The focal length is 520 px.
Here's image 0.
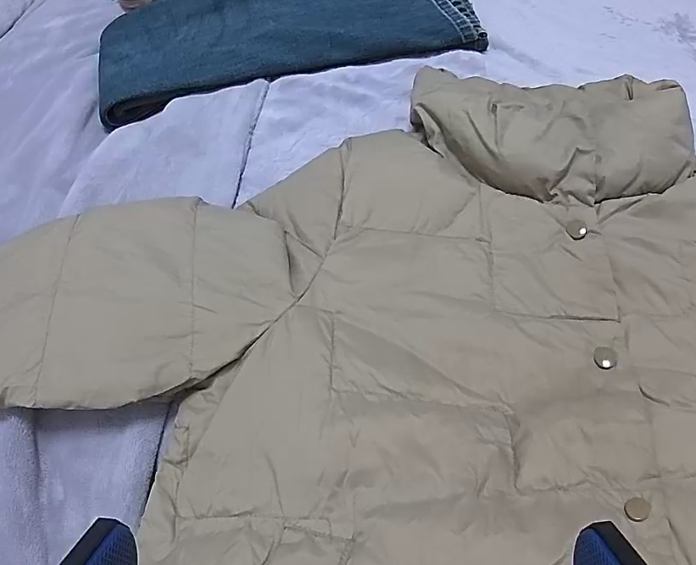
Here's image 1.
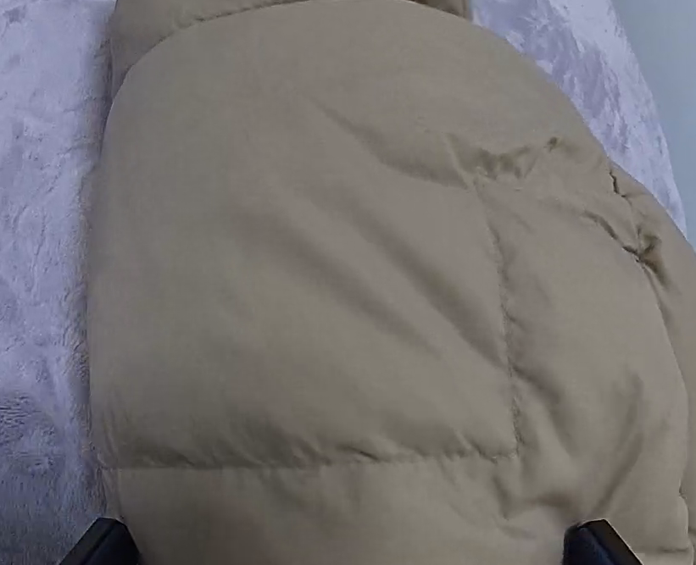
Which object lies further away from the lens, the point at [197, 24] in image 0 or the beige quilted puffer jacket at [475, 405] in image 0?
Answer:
point at [197, 24] in image 0
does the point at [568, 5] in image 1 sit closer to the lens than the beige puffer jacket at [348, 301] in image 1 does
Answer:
no
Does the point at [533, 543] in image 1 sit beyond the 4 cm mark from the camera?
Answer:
yes
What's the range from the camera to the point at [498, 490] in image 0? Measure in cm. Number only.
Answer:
24.2
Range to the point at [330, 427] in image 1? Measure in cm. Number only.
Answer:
8.7
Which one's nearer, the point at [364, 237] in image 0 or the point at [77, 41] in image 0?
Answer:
point at [364, 237] in image 0
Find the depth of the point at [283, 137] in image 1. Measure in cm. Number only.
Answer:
10.4
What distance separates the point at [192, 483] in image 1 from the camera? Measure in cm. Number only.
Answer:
8.9
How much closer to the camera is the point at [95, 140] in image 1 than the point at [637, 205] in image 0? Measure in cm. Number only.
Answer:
21.0
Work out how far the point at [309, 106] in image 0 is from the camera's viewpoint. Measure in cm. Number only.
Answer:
49.0
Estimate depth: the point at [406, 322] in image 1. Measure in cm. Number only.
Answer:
9.4
